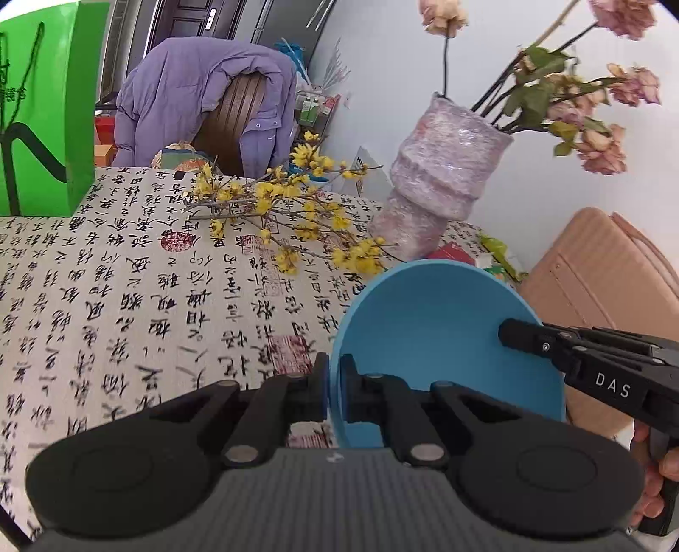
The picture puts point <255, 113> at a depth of 32.2 in.
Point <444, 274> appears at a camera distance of 7.2 in.
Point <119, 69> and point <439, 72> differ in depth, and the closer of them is point <439, 72>.
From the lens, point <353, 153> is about 57.3 in away.
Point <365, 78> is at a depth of 55.0 in.
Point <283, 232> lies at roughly 16.4 in from the camera.
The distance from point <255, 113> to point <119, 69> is 125.7 in.
